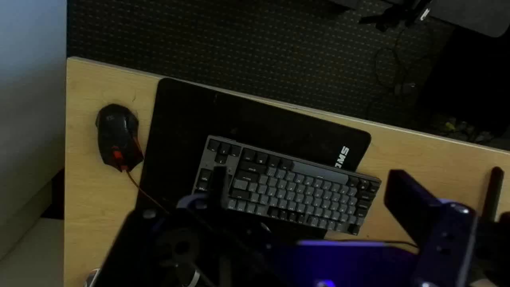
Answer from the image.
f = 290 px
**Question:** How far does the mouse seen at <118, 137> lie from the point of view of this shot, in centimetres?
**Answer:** 47.5 centimetres

